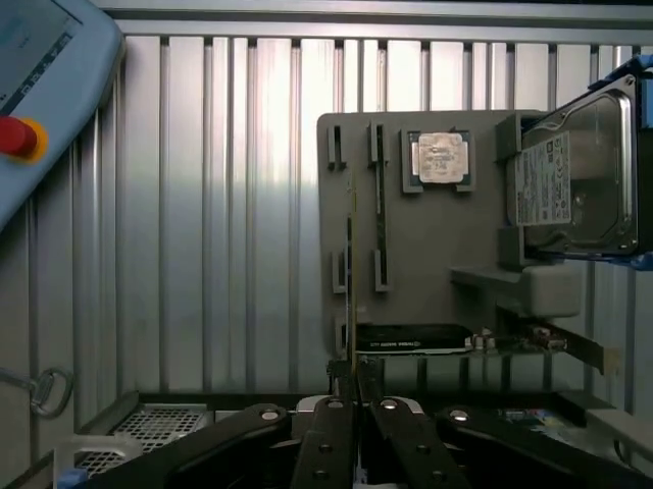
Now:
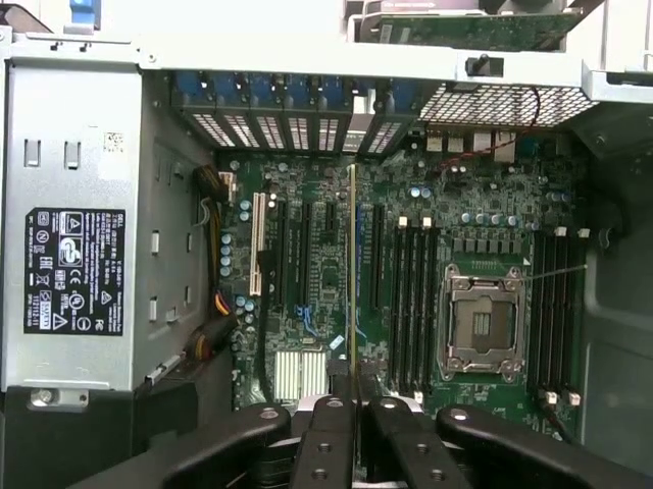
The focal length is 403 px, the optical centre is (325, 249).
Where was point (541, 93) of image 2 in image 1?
hidden
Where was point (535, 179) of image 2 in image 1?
hidden
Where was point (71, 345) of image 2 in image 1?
out of view
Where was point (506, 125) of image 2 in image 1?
hidden
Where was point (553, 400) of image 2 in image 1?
out of view
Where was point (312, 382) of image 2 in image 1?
out of view
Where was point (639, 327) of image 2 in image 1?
out of view
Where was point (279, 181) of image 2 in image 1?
hidden
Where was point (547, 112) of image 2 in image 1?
hidden
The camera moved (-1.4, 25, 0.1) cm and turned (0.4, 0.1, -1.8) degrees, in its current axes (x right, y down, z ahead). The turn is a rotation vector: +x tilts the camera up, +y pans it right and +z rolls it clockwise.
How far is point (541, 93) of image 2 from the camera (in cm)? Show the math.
Match in image 1: hidden, so can't triangulate
Depth ≈ 25.3 cm
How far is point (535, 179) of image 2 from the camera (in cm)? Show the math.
Match in image 1: hidden, so can't triangulate
Depth ≈ 35.4 cm
